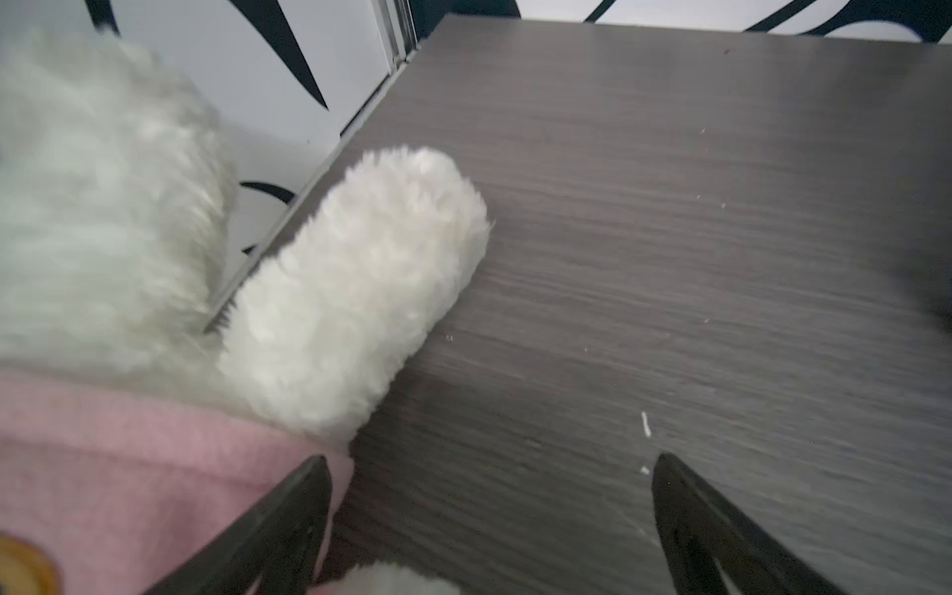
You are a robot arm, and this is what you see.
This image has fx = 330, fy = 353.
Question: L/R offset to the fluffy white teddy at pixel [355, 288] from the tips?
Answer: 1.7 inches left.

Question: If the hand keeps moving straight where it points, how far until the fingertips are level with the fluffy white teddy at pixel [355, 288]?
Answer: 1.3 inches.

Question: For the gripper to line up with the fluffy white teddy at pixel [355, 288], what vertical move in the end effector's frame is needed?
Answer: 1.5 inches up.

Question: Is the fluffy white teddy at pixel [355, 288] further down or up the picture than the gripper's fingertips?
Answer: Up.

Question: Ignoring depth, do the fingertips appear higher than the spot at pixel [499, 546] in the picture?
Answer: Yes.

